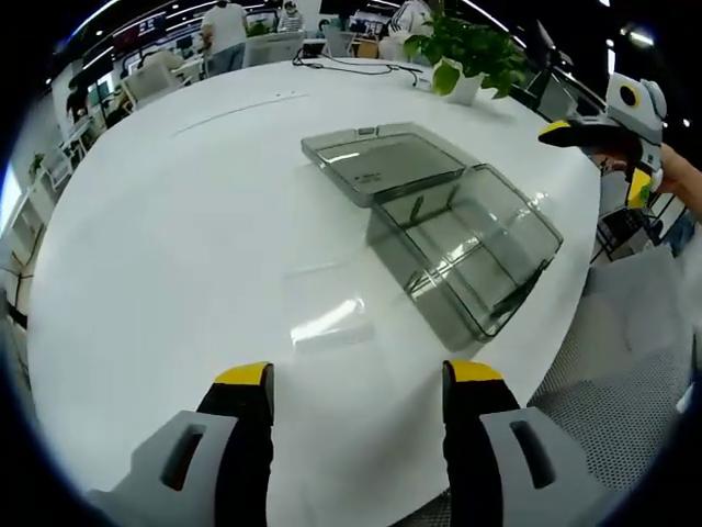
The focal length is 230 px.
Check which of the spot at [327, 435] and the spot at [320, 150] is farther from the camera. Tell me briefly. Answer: It's the spot at [320, 150].
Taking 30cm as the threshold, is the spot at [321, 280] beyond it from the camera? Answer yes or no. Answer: no
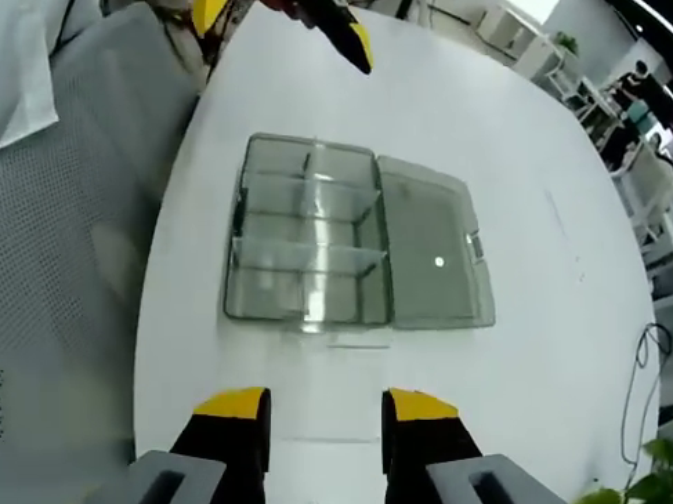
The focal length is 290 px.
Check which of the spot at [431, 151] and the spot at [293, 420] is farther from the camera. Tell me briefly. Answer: It's the spot at [431, 151].
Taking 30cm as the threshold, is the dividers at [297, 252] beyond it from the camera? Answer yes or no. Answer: no
